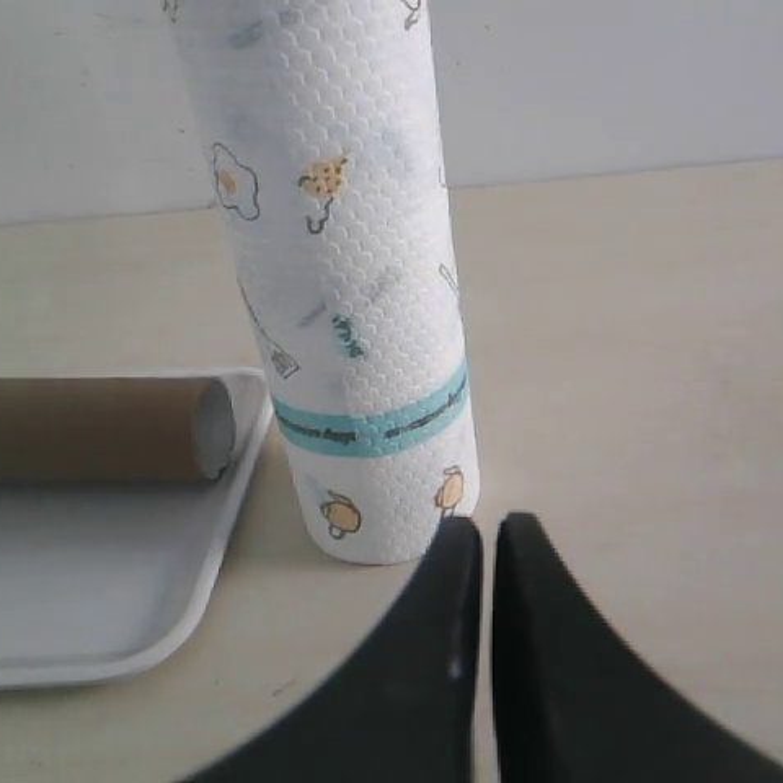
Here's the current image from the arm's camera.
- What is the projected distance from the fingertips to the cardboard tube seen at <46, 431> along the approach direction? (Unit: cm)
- 23.8 centimeters
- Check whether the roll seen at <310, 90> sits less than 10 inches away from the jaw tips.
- yes
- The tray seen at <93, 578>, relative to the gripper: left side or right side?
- left
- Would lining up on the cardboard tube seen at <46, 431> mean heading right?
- no
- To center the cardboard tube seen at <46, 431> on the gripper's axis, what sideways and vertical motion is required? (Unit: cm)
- left 20.3 centimeters; down 9.0 centimeters
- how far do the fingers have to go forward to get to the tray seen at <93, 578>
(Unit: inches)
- 7.8 inches
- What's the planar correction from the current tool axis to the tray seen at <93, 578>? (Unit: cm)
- left 17.2 centimeters; down 14.2 centimeters
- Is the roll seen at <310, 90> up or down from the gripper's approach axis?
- up
